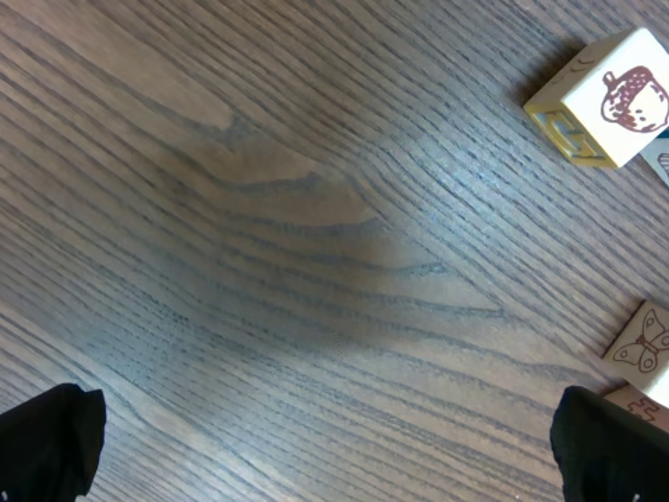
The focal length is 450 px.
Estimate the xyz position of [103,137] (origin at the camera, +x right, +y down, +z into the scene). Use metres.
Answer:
(-0.090, -0.044, 0.171)

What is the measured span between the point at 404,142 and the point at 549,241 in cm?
7.1

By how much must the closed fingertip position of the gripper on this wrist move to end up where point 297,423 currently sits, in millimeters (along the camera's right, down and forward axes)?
(-11, 43, 105)

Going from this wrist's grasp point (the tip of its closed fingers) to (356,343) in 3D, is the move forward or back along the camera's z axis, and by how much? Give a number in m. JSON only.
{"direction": "forward", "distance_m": 0.097}

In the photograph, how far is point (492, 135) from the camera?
175mm

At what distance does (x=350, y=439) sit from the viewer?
203 millimetres

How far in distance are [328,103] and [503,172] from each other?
0.238ft

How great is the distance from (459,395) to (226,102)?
155 millimetres

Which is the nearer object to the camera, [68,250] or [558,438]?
[558,438]

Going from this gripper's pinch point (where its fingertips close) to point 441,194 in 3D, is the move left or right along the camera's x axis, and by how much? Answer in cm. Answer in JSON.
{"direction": "right", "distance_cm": 4.7}

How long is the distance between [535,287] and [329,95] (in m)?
0.11

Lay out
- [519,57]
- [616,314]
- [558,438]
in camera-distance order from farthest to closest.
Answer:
1. [616,314]
2. [519,57]
3. [558,438]

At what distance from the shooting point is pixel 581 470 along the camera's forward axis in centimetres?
8.6

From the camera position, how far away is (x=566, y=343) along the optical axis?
195 millimetres

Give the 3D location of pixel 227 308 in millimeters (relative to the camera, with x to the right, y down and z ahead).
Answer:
(-45, 24, 187)

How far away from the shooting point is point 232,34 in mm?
164

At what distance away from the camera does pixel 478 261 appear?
18.6cm

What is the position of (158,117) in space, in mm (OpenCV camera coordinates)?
(-68, -51, 170)

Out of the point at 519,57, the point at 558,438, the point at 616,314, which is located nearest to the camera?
the point at 558,438

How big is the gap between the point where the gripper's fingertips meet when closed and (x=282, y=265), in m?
0.10

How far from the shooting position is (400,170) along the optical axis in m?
0.18

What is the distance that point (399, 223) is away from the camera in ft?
0.59

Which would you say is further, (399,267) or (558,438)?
(399,267)

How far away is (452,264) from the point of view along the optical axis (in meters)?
0.19

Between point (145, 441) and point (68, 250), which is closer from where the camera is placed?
point (68, 250)

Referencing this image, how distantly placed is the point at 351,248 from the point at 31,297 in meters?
0.14

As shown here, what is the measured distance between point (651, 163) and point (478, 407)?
119 mm
